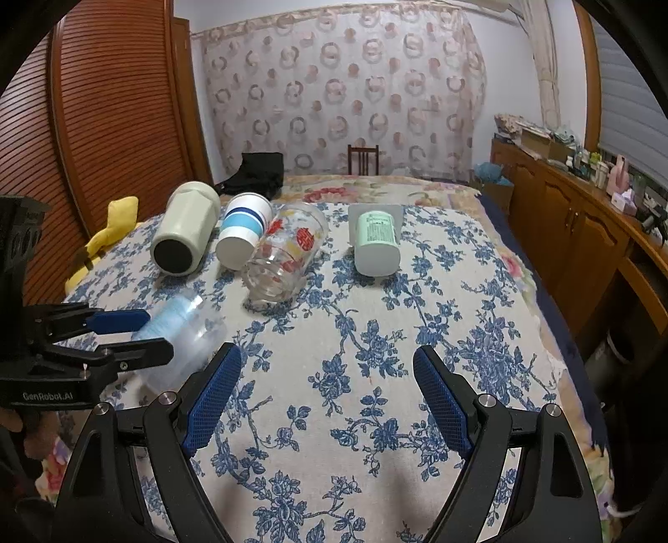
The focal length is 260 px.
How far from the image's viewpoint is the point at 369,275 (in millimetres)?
268

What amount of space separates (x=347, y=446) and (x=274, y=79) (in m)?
2.25

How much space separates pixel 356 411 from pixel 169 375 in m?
0.14

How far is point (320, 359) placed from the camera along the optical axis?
196 millimetres

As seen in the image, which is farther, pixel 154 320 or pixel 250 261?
pixel 250 261

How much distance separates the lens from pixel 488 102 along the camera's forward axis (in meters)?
1.38

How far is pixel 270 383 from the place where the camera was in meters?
0.18

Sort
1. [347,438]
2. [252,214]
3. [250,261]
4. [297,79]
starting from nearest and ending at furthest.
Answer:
1. [347,438]
2. [250,261]
3. [252,214]
4. [297,79]

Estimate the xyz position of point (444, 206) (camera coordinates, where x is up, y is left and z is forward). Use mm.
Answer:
(308, -509, 1006)

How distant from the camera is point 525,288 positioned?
0.59 meters

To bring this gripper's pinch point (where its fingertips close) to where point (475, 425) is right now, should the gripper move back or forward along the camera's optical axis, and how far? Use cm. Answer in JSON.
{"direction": "back", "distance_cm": 6.7}

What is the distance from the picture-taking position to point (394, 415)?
0.15 meters

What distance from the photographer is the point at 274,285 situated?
238 mm

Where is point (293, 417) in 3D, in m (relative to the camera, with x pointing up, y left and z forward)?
(-0.097, 0.023, 0.158)

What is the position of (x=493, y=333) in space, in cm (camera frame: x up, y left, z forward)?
(-5.1, -15.1, 19.5)

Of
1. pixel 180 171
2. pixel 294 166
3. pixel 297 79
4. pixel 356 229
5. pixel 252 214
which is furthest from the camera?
pixel 294 166

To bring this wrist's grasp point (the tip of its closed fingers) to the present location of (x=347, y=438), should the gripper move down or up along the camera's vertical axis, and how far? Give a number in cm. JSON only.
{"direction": "down", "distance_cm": 6.8}

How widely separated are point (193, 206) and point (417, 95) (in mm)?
1943

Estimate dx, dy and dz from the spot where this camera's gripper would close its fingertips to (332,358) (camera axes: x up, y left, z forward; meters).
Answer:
(-0.027, -0.003, 0.066)

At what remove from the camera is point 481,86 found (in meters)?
1.30

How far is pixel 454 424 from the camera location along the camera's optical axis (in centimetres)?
6.7

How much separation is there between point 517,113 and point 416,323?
7.584 feet

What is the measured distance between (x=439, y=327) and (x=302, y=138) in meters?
2.06

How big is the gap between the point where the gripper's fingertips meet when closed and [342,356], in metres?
0.07

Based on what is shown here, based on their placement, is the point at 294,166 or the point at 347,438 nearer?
the point at 347,438

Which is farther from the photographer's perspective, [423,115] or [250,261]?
[423,115]

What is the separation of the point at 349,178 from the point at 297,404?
4.418 ft
